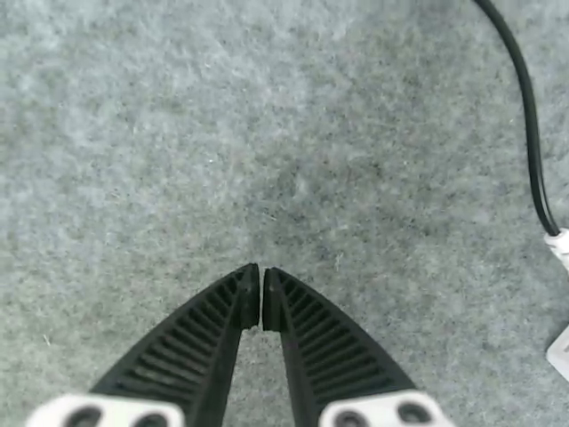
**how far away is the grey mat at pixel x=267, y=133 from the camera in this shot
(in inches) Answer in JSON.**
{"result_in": 5.6}

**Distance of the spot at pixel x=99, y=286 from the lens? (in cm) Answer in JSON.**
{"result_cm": 14.2}

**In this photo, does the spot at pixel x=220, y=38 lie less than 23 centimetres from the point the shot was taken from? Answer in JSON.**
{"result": true}

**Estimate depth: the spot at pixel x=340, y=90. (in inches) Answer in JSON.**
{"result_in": 5.6}

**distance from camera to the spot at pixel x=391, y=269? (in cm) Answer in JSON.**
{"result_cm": 14.8}

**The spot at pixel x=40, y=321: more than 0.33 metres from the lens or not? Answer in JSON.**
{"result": false}

